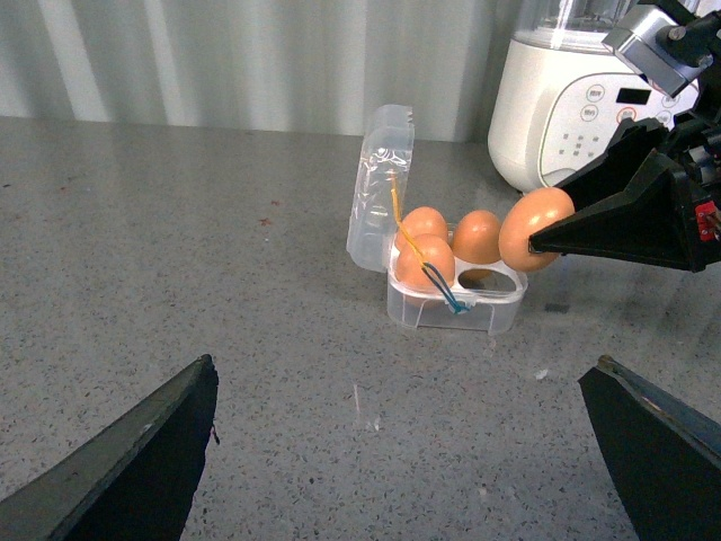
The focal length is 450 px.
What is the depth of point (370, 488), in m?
0.22
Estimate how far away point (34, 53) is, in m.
0.69
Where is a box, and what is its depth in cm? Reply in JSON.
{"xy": [491, 303], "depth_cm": 31.0}
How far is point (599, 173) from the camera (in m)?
0.28
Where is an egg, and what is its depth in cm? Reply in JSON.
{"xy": [544, 207], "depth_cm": 26.9}
